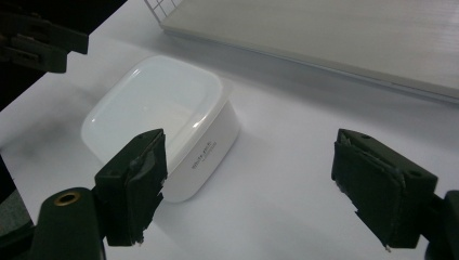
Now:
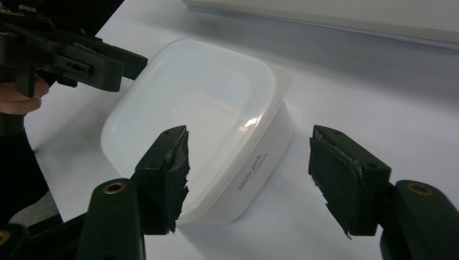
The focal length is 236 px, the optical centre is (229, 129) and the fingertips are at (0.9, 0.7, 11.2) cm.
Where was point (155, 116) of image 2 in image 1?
[128, 113]
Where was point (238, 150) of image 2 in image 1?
[190, 136]
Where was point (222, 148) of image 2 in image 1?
[178, 136]
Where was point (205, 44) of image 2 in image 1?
[173, 60]
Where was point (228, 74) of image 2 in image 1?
[188, 83]
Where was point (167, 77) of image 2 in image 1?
[140, 84]
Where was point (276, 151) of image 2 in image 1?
[225, 141]
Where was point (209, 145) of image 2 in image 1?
[168, 134]
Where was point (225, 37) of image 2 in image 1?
[192, 57]
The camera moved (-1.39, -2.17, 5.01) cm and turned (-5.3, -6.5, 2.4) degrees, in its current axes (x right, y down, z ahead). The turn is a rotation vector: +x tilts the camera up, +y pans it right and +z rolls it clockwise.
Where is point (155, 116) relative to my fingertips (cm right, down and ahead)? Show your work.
In image 1: (128, 113)
Lens distortion: small
Without the rotation = (128, 113) rotated by (5.3, 6.5, -2.4) degrees = (157, 96)
Parallax in y = 96 − 116 = -20 px
Pixels from centre = 96 − 129 = -33 px
Depth = (focal length × move down − pixels from centre × move ahead) / parallax = (236 × (-2.17) − (-33) × 5.01) / (-20) = (-512.12 − (-165.33)) / (-20) = -346.79 / (-20) = 17.3 cm
Right of the camera = (x − centre x) × depth / focal length = (155 − 229) × 17.3 / 236 = -5.4 cm
Down from the camera = (y − centre y) × depth / focal length = (116 − 129) × 17.3 / 236 = -1.0 cm
From the fingertips = (right, down, depth) − fingertips = (-5.4, -1.0, 17.3) − (0.9, 0.7, 11.2) = (-6.3, -1.7, 6.1) cm
Between the fingers? no
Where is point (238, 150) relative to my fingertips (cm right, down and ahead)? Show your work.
In image 1: (190, 136)
Lens distortion: small
Without the rotation = (190, 136) rotated by (5.3, 6.5, -2.4) degrees = (217, 115)
Parallax in y = 115 − 150 = -35 px
Pixels from centre = 115 − 129 = -14 px
Depth = (focal length × move down − pixels from centre × move ahead) / parallax = (236 × (-2.17) − (-14) × 5.01) / (-35) = (-512.12 − (-70.14)) / (-35) = -441.98 / (-35) = 12.6 cm
Right of the camera = (x − centre x) × depth / focal length = (238 − 229) × 12.6 / 236 = 0.5 cm
Down from the camera = (y − centre y) × depth / focal length = (150 − 129) × 12.6 / 236 = 1.1 cm
From the fingertips = (right, down, depth) − fingertips = (0.5, 1.1, 12.6) − (0.9, 0.7, 11.2) = (-0.4, 0.4, 1.4) cm
Between the fingers? maybe
